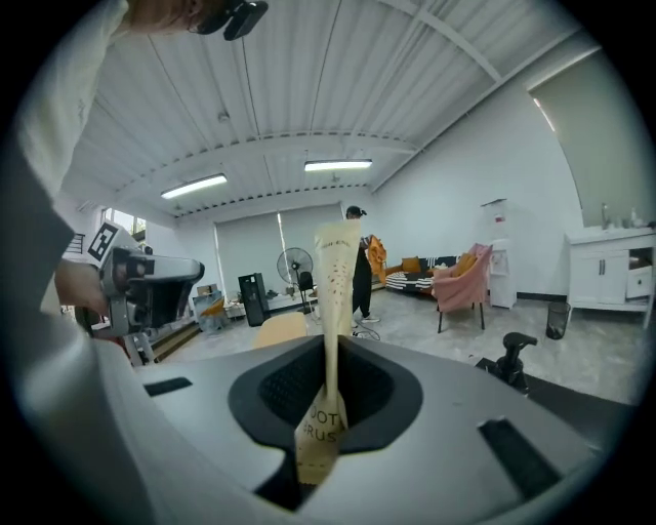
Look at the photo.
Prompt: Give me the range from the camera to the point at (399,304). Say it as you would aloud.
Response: two hundred sixty-six centimetres

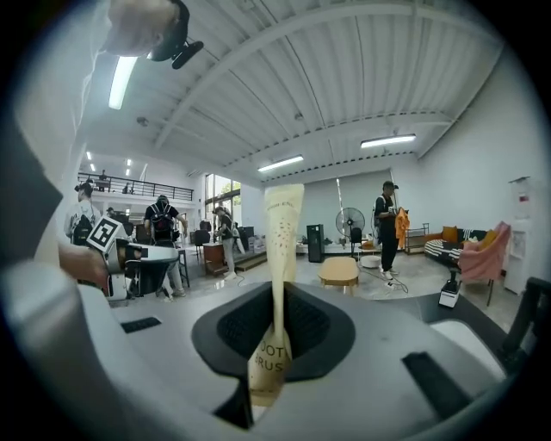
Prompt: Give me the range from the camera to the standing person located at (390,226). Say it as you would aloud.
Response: one hundred eighty-five centimetres

